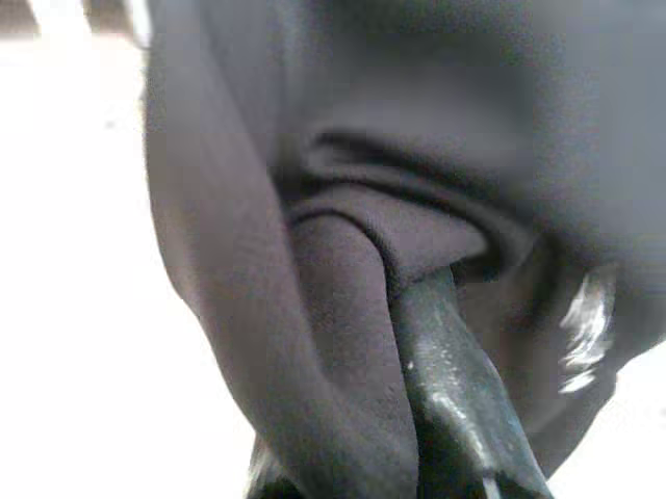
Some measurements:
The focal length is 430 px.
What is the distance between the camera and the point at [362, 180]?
~6.9 cm
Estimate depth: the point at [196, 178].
~6.1 cm
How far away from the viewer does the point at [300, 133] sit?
~6.9 cm
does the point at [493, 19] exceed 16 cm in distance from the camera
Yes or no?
No
